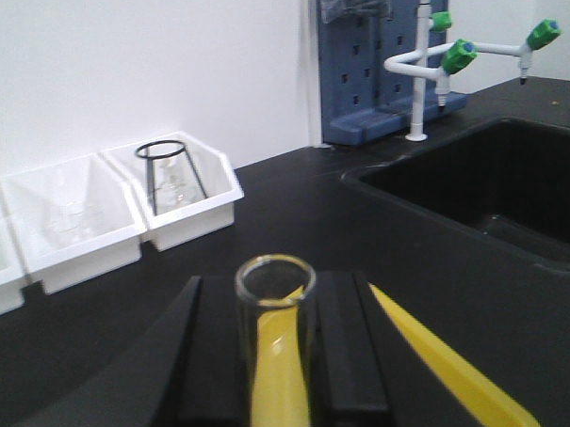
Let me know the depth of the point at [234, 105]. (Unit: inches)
Around 36.7 in
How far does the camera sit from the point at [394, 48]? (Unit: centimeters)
Around 109.5 cm
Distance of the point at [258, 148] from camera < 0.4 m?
No
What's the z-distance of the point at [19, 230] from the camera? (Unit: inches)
Around 23.2 in
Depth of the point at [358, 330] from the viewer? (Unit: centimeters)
Around 9.9 cm
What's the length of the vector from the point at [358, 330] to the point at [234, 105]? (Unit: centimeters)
Around 87.7 cm
